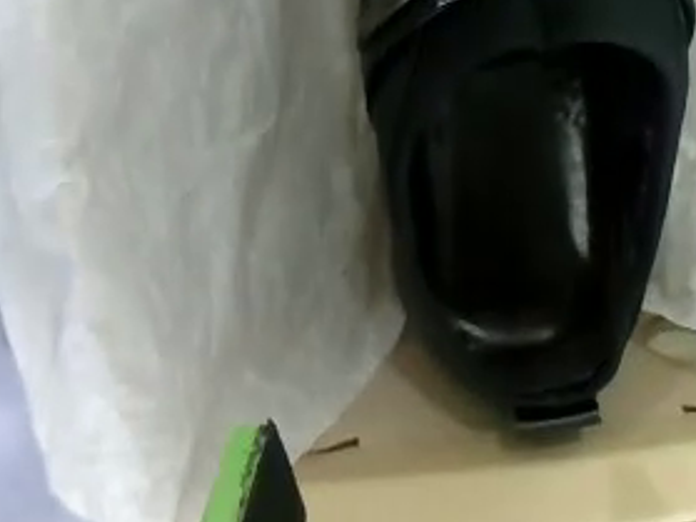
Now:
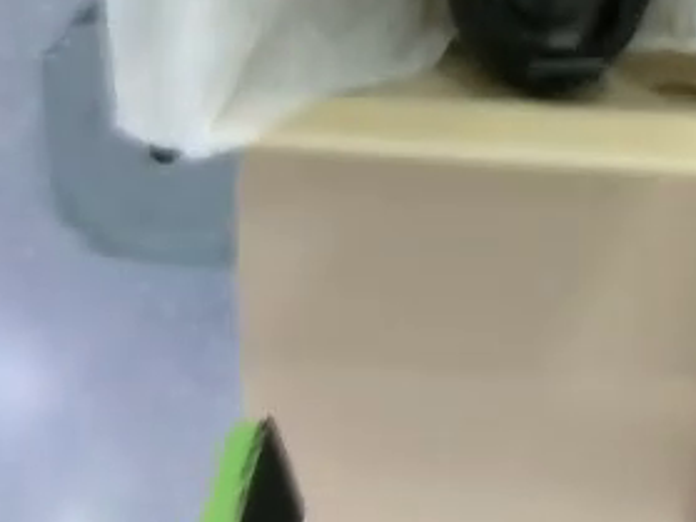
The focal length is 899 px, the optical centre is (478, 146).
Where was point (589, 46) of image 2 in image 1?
[573, 358]
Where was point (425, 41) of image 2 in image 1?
[375, 323]
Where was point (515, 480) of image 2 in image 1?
out of view
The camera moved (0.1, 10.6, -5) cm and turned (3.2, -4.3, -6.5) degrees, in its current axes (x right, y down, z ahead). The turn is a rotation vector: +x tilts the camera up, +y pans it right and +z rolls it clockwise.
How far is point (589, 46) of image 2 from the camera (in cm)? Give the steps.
Match in image 1: (573, 358)
Lens distortion: small
Corrected for the turn = (573, 358) rotated by (-3.2, 4.3, 6.5) degrees = (615, 428)
Parallax in y = 428 - 46 = 382 px
Pixels from centre = 428 - 146 = 282 px
Depth = (focal length * move down - pixels from centre * move ahead) / parallax = (899 * 10.6 - 282 * (-5)) / 382 = (9529.4 - (-1410)) / 382 = 10939.4 / 382 = 28.6 cm
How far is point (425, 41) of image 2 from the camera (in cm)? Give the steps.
Match in image 1: (375, 323)
Lens distortion: small
Corrected for the turn = (375, 323) rotated by (-3.2, 4.3, 6.5) degrees = (420, 365)
Parallax in y = 365 - 41 = 324 px
Pixels from centre = 365 - 146 = 219 px
Depth = (focal length * move down - pixels from centre * move ahead) / parallax = (899 * 10.6 - 219 * (-5)) / 324 = (9529.4 - (-1095)) / 324 = 10624.4 / 324 = 32.8 cm
